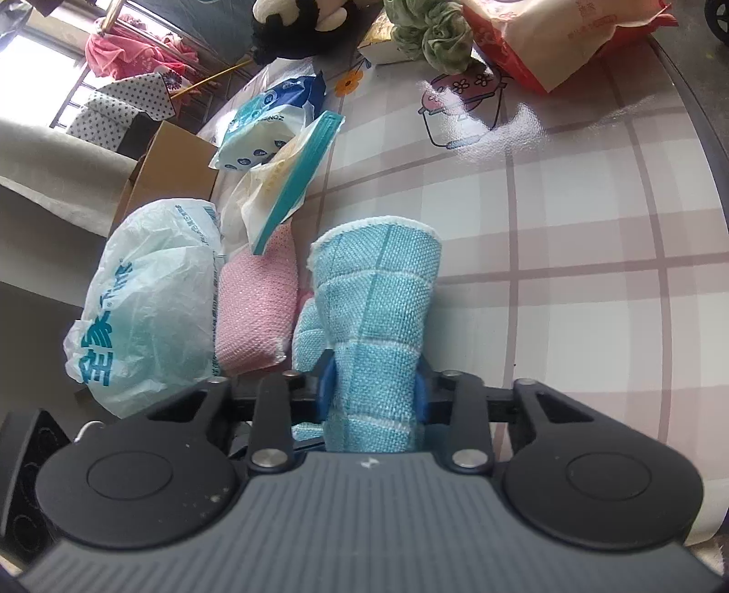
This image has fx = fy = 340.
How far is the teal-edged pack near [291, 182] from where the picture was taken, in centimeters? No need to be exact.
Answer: 22cm
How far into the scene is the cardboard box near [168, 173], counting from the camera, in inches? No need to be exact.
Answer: 16in
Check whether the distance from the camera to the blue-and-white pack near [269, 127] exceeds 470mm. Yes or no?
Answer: No
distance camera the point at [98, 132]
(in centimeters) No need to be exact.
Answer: 90cm
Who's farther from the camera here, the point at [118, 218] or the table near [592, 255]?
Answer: The point at [118, 218]
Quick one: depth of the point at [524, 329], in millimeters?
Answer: 143mm
